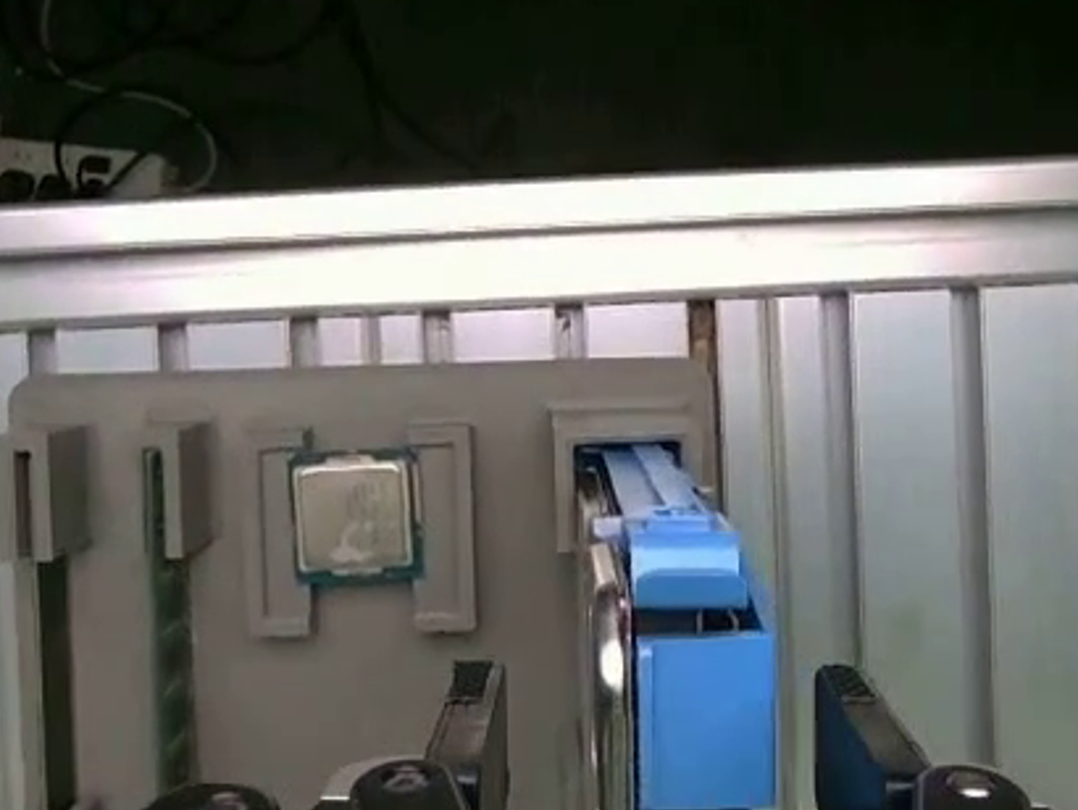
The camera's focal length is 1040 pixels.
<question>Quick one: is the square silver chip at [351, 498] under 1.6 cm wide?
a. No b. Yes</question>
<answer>a</answer>
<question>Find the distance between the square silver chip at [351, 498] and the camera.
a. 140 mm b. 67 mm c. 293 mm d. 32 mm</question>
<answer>c</answer>
